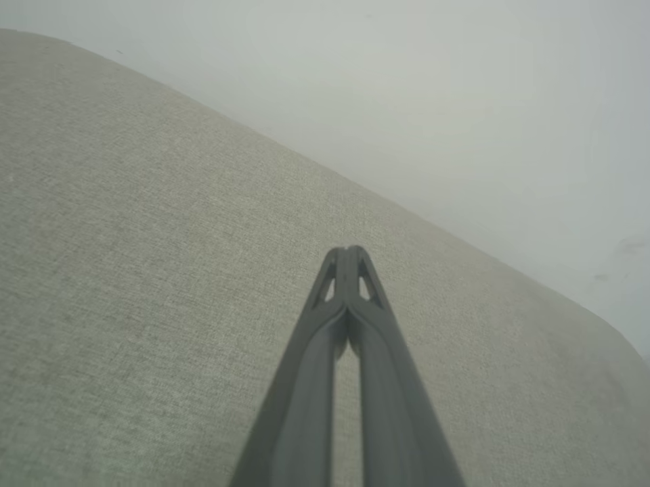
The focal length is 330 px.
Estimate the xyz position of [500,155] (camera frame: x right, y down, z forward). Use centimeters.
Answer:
(33.5, -16.9, 59.1)

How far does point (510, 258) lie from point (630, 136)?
32.9 cm

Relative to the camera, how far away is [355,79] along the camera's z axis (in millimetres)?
549

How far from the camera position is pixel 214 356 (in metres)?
0.20

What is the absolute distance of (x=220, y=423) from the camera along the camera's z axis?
17.6 cm

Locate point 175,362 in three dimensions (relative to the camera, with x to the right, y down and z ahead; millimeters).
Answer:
(-79, 63, 186)

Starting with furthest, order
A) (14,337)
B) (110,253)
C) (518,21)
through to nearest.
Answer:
(518,21) > (110,253) > (14,337)

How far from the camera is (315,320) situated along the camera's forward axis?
7.8 cm

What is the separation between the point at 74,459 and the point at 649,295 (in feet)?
3.66

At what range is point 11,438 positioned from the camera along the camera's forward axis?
141mm

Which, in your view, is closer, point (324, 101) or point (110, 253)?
point (110, 253)

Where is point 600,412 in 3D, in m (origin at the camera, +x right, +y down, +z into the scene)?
(0.293, 0.182, 0.319)

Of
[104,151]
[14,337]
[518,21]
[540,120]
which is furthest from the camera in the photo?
[540,120]

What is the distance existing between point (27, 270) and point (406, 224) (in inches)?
14.09

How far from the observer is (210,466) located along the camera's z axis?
0.535ft

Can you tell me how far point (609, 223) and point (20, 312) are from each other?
902 mm

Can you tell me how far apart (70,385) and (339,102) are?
537 mm

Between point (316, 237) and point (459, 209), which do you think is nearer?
point (316, 237)

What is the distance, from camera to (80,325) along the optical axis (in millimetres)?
179

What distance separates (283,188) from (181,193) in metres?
0.10

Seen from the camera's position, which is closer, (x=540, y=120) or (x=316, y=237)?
(x=316, y=237)

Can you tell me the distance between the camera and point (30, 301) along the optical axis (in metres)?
0.18

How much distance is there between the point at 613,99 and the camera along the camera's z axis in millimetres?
507
